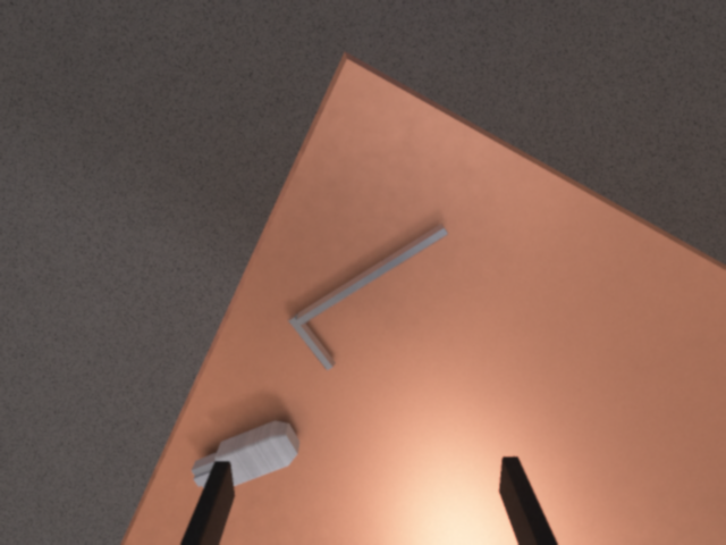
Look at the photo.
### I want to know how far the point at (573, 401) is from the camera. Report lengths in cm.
22.3 cm.

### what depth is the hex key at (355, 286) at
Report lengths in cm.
19.7 cm.

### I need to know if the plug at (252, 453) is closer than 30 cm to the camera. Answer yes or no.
Yes.

